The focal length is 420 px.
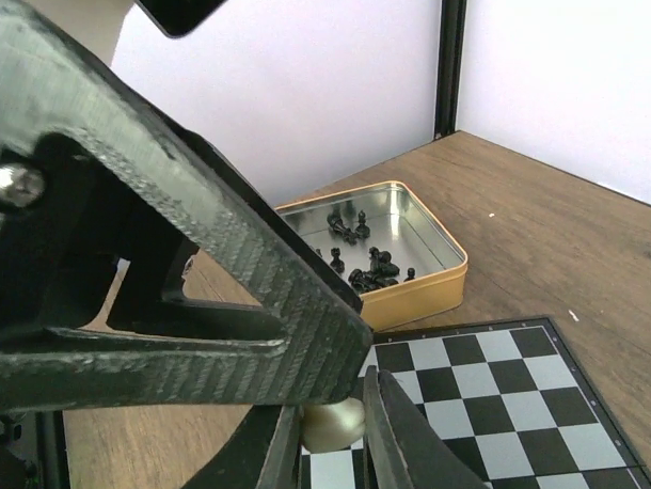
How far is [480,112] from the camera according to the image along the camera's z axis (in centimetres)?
75.0

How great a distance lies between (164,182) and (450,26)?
2.519ft

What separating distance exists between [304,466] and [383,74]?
60.8 centimetres

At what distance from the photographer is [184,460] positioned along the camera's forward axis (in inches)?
13.34

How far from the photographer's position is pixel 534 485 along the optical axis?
28.4 cm

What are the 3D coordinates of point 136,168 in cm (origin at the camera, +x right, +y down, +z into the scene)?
(-3.0, -1.2, 6.6)

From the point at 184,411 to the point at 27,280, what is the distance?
0.343 metres

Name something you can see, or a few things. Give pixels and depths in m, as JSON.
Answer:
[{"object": "gold tin", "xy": [417, 284], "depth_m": 0.398}]

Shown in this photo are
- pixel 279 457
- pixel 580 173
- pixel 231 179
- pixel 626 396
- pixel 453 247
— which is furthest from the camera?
pixel 580 173

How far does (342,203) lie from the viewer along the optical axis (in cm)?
54.1

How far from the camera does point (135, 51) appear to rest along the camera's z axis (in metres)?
0.490

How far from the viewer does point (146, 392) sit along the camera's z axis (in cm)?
7.1

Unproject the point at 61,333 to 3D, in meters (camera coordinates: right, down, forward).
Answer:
(-0.048, 0.016, 0.074)

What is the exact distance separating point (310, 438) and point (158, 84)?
53.9 centimetres

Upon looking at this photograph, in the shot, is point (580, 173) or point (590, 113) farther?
point (580, 173)

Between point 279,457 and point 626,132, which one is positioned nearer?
point 279,457

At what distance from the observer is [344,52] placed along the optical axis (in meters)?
0.641

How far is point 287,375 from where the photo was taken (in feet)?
0.243
